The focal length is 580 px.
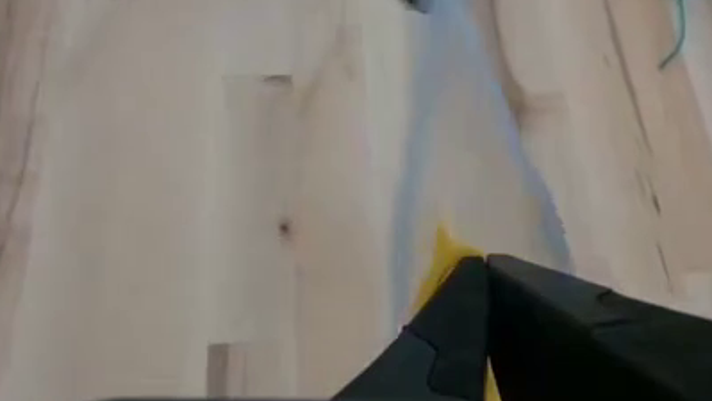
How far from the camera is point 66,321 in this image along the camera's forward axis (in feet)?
0.999

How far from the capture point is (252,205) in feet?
1.072

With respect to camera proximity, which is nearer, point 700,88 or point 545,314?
point 545,314

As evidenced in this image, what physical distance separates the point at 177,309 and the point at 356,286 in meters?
0.090

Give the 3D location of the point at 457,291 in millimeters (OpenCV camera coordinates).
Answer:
(16, 14, 87)

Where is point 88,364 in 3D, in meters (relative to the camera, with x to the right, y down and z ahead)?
(-0.127, 0.078, 0.297)

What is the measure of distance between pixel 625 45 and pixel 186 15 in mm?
288

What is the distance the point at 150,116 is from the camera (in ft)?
1.134

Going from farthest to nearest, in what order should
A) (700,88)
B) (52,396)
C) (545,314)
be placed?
(700,88)
(52,396)
(545,314)

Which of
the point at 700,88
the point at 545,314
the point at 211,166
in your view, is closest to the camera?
the point at 545,314

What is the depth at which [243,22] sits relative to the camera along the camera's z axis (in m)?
0.371

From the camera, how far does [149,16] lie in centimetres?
37.1

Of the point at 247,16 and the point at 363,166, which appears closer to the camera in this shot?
the point at 363,166

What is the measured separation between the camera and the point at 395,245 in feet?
1.047

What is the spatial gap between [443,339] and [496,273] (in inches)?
1.00

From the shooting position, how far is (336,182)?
1.089 ft

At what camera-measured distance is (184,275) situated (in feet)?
1.026

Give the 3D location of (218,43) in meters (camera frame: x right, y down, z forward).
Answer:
(-0.083, -0.097, 0.365)

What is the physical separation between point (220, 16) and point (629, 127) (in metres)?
0.268

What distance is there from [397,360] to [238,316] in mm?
249

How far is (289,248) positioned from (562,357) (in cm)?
25.9

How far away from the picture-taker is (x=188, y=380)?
294mm

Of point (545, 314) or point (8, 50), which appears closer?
point (545, 314)
